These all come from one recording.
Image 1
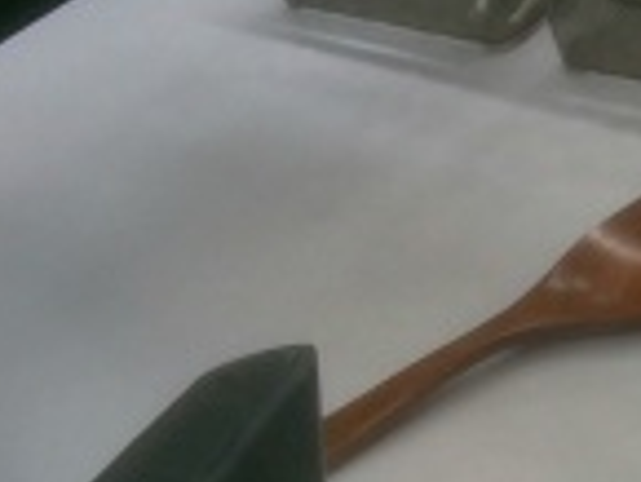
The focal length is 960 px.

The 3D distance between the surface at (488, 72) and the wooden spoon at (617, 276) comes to 14.3cm.
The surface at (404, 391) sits 24.0cm from the camera.
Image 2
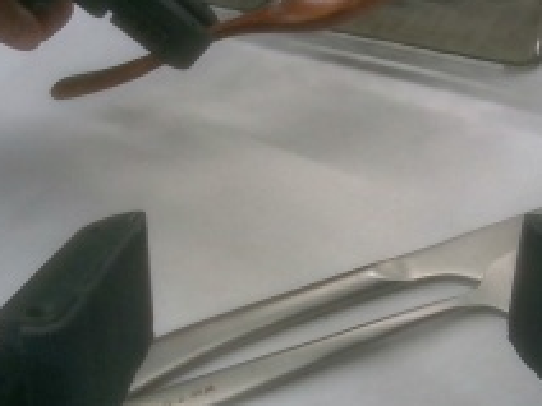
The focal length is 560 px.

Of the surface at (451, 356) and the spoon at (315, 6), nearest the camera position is the surface at (451, 356).
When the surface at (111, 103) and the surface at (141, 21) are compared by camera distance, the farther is the surface at (111, 103).
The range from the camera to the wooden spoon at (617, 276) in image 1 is 23.2cm.
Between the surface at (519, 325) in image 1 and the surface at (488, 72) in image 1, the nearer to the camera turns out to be the surface at (519, 325) in image 1.
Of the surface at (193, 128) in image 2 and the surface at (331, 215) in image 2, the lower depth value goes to the surface at (331, 215) in image 2.
